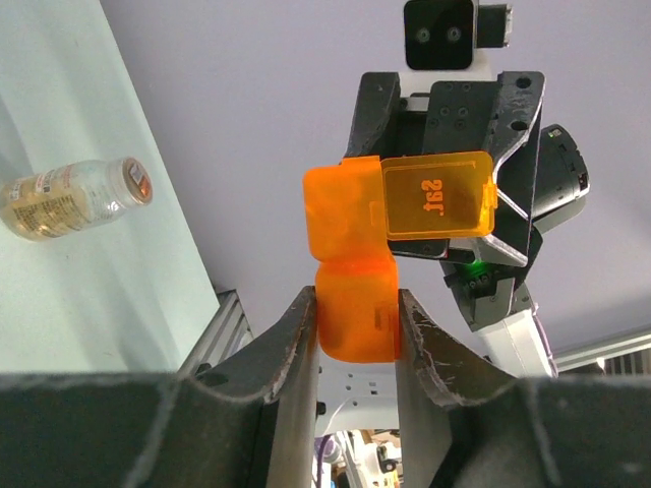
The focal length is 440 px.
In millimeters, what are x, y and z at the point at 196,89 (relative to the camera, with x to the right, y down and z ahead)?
(-197, -238, 695)

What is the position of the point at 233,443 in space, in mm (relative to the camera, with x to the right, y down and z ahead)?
(-10, 23, 51)

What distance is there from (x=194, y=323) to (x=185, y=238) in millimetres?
128

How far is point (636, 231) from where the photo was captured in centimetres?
73.2

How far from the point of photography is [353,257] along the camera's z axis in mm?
119

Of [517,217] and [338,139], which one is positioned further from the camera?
[338,139]

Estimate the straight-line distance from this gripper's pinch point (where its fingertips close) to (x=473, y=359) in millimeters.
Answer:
66

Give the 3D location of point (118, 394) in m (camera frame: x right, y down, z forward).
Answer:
(-0.016, 0.012, 0.035)

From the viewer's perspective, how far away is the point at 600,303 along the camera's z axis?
0.776 m

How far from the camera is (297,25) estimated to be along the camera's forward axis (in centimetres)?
66.7

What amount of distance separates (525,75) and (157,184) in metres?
0.515

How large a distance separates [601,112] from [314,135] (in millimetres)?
469

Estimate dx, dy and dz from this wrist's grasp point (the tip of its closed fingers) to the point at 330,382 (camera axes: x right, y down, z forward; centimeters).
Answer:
(-0.7, 13.5, 33.9)

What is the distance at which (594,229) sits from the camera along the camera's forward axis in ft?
2.400

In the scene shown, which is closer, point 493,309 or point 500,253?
point 500,253

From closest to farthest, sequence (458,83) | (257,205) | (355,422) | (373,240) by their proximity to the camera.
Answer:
(373,240) → (458,83) → (355,422) → (257,205)

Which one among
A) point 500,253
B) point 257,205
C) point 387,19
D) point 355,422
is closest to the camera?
point 500,253

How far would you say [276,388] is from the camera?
71 millimetres

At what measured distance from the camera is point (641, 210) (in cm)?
72.1

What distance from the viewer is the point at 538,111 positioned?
210mm

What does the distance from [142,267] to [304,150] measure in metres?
0.320

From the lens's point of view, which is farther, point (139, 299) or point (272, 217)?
point (272, 217)

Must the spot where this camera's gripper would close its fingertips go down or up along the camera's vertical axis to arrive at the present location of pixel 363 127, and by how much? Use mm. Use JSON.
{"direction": "up", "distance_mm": 78}

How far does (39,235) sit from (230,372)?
0.348 metres

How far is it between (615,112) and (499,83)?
0.603m

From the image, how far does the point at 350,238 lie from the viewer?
11.8 cm

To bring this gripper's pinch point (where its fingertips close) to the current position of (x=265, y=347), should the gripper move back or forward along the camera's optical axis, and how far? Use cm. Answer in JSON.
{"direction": "back", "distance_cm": 5.3}
